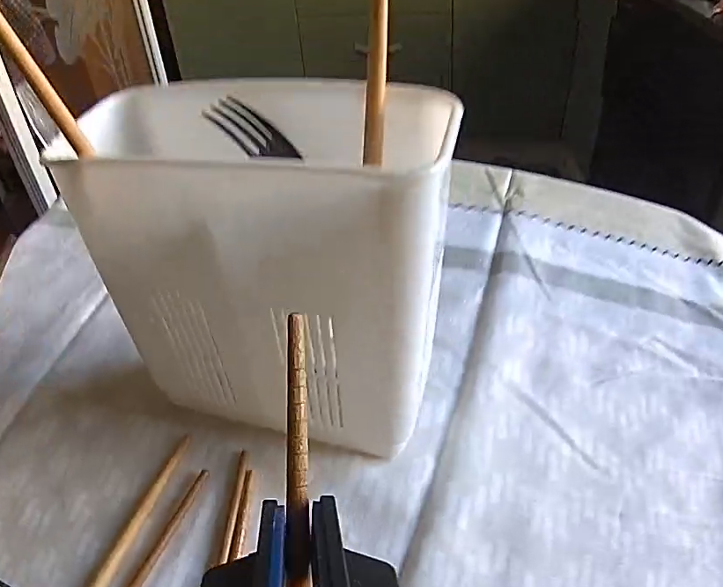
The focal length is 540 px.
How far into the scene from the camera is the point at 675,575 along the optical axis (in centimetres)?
18.9

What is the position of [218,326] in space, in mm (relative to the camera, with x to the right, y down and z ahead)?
(-53, 12, 197)

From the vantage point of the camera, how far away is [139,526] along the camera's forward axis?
0.212 m

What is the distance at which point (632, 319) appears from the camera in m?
0.303

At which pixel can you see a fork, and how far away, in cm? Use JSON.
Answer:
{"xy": [249, 130], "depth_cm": 19.4}

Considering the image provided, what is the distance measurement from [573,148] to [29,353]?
1.759m

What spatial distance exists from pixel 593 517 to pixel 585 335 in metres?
0.111

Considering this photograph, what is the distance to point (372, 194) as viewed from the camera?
137mm

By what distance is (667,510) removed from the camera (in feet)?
0.699

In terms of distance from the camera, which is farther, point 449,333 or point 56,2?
point 56,2

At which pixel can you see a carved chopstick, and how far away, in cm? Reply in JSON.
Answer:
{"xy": [296, 407], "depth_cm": 13.5}

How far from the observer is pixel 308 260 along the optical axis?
0.160 metres

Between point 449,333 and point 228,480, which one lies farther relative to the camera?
point 449,333

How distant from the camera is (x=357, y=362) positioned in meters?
0.189

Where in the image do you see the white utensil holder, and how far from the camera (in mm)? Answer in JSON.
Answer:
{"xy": [258, 267], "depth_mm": 168}

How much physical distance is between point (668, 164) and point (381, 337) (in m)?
1.211

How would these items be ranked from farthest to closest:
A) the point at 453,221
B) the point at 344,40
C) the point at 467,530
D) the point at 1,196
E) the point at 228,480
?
the point at 1,196 → the point at 344,40 → the point at 453,221 → the point at 228,480 → the point at 467,530

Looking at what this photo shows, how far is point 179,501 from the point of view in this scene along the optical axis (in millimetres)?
224

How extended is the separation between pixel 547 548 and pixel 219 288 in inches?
6.72

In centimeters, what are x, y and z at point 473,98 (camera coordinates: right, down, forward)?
(37.7, -65.0, 168.8)
